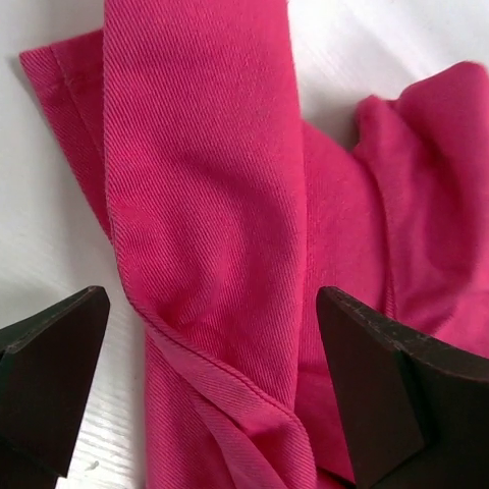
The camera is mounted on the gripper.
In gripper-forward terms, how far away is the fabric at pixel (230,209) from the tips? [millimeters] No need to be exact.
36
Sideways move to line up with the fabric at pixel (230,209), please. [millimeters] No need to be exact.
8 right
